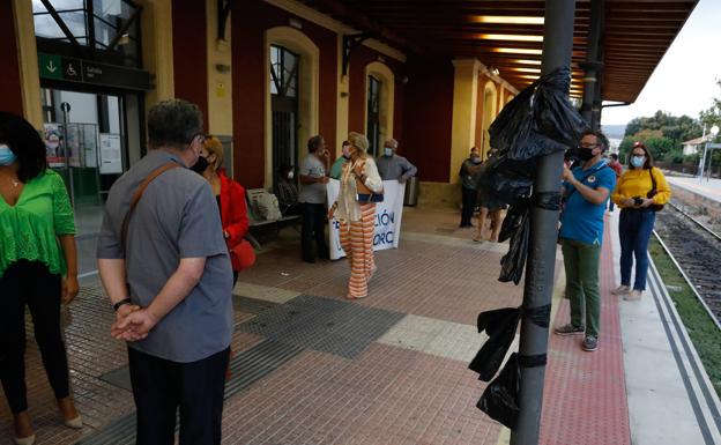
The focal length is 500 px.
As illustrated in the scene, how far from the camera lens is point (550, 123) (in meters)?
1.69

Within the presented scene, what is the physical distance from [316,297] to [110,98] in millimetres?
4012

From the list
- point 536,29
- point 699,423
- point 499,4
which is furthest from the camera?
point 536,29

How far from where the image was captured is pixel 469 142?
1384cm

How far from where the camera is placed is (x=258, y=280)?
250 inches

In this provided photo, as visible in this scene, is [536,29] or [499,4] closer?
[499,4]

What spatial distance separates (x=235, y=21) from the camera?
7.71 metres

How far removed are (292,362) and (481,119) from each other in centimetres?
1313

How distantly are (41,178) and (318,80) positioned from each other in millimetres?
7470

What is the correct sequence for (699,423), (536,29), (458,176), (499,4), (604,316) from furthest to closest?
(458,176)
(536,29)
(499,4)
(604,316)
(699,423)

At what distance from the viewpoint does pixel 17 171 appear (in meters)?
2.77

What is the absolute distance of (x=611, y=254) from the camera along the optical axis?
28.3 ft

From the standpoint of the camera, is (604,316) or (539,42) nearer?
(604,316)

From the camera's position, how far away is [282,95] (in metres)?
9.42

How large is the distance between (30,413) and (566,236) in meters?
4.32

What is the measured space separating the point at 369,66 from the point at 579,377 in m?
9.42

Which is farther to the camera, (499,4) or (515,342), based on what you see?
(499,4)

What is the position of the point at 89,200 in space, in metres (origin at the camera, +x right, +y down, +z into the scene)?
(-3.68, -0.30, 6.80)

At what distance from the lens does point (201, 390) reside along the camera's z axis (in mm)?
2018

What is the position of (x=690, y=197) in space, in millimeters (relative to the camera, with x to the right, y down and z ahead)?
(16255, -1253, 24672)

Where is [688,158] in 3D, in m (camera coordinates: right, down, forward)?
(38.91, -7.55, 59.47)

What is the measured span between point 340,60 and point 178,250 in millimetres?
9259

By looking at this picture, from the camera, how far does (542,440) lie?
120 inches
